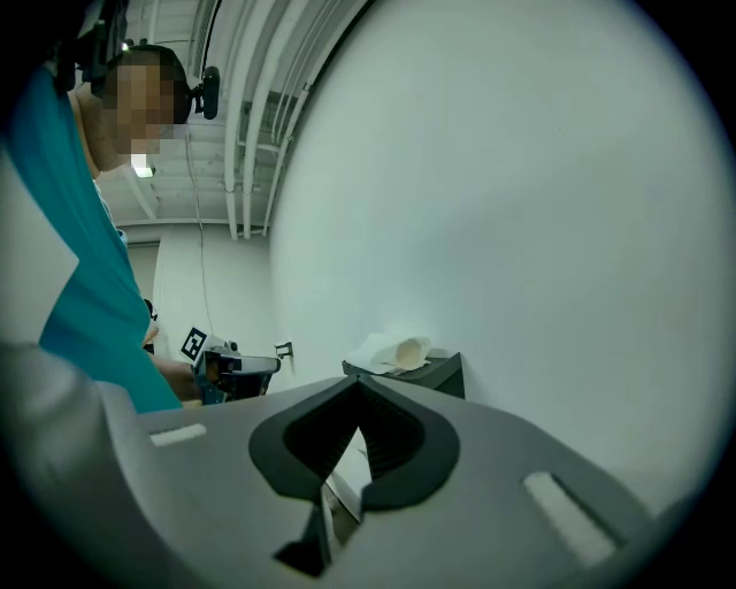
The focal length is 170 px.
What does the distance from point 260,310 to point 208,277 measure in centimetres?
81.4

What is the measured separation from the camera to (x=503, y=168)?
0.144 m

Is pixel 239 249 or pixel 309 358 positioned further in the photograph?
pixel 239 249

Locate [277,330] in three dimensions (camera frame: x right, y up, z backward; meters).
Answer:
(-0.932, -0.421, -1.697)

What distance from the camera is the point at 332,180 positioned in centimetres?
50.2

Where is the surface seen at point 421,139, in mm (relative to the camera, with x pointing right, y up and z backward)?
(92, 252, -229)

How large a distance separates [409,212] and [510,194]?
15.1 cm

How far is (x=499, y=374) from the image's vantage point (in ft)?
0.539

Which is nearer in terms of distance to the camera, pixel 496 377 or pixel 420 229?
pixel 496 377

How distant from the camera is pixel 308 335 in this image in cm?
75.0

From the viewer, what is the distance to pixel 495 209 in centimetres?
16.2

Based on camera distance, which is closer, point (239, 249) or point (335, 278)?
point (335, 278)

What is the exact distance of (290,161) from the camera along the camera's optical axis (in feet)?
3.721

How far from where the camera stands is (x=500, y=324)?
6.55 inches

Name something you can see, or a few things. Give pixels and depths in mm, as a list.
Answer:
- roll [398,350]: 204 mm
- holder [435,374]: 167 mm

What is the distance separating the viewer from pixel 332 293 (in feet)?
1.701

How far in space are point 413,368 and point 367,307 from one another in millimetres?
189

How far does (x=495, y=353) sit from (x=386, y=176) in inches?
13.55
